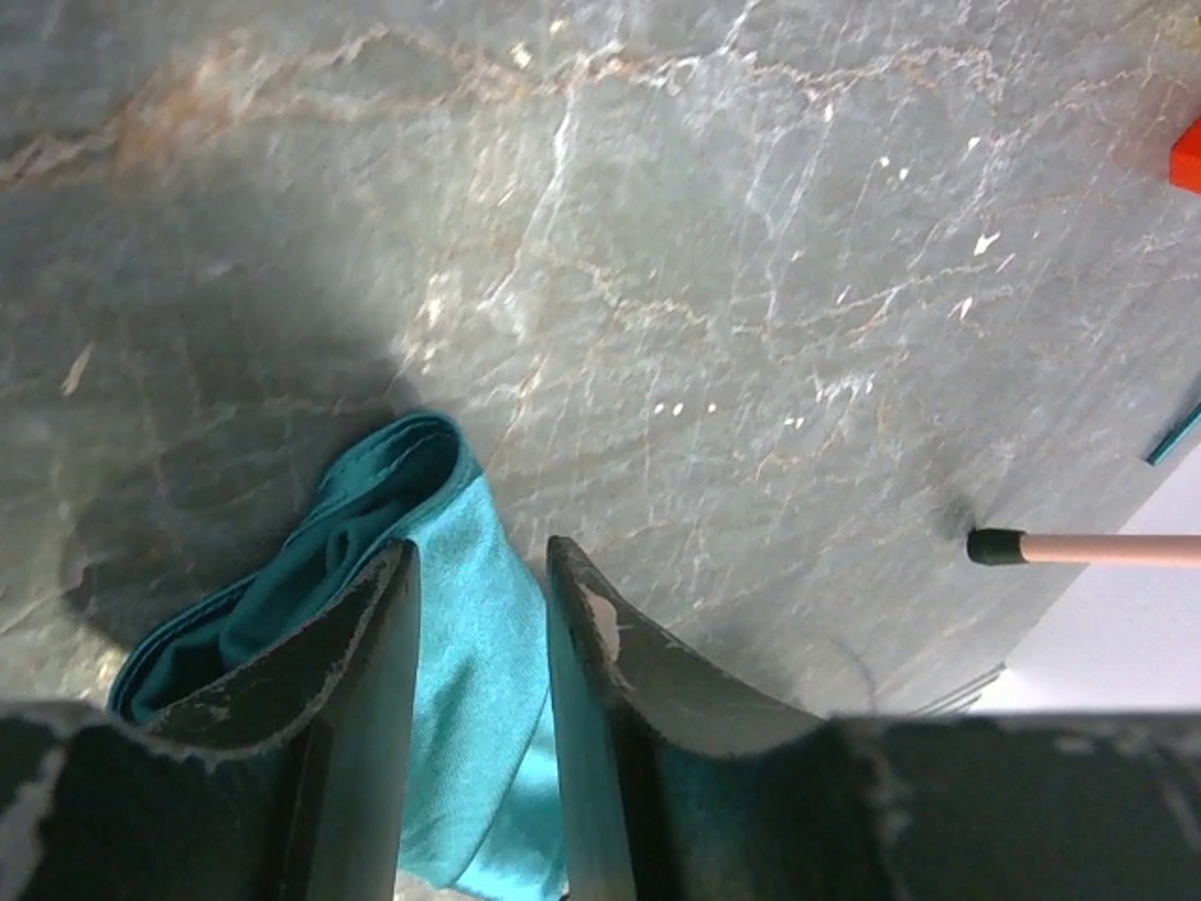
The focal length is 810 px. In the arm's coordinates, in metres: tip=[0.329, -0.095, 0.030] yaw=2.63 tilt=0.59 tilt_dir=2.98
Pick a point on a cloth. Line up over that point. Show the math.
Cloth: at (402, 488)
Spot straight below the gripper: (456, 527)
Error right in the picture: about -0.008 m
Error up in the picture: about 0.007 m
Picture right, in the arm's axes = (cos(yaw), sin(yaw)) = (cos(2.63), sin(2.63)) = (-0.872, 0.490)
Picture up, in the arm's axes = (-sin(yaw), cos(yaw)) = (-0.490, -0.872)
Move = error right * picture right + error up * picture up = -0.008 * (-0.872, 0.490) + 0.007 * (-0.490, -0.872) = (0.004, -0.010) m
Target = tip + move = (0.329, -0.095) + (0.004, -0.010) = (0.333, -0.105) m
Distance to move = sqrt(0.004^2 + (-0.010)^2) = 0.011 m
Lined up to begin with (within 0.02 m)? 0.011 < 0.02, so yes
